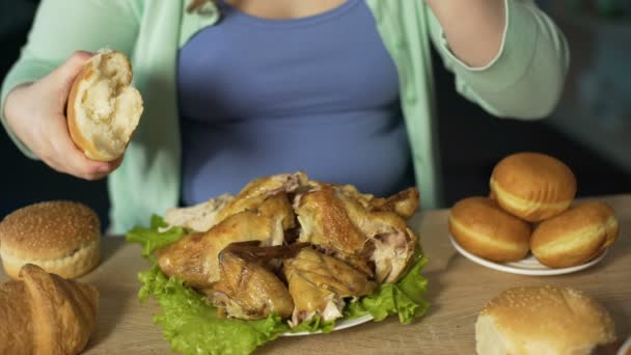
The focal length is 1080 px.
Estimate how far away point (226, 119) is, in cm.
137.5
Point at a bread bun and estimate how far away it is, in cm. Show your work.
Position in the image: (104, 107)
Edges: (99, 159), (109, 51)
Apparent size = sqrt((109 - 99)^2 + (159 - 51)^2) = 108 px
True size ≈ 10.7 cm
Depth = focal length * true size / apparent size = 1080 * 10.7 / 108 = 107.0 cm
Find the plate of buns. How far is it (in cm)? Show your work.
Position in the image: (531, 219)
Edges: (450, 215), (616, 225)
Apparent size = sqrt((616 - 450)^2 + (225 - 215)^2) = 166 px
True size ≈ 17.0 cm
Depth = focal length * true size / apparent size = 1080 * 17.0 / 166 = 110.6 cm
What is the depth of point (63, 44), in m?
1.28
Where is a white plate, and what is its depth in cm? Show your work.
Position in the image: (524, 265)
Edges: (454, 246), (597, 263)
Apparent size = sqrt((597 - 454)^2 + (263 - 246)^2) = 144 px
True size ≈ 14.7 cm
Depth = focal length * true size / apparent size = 1080 * 14.7 / 144 = 110.2 cm
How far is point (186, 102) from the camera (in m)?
1.36
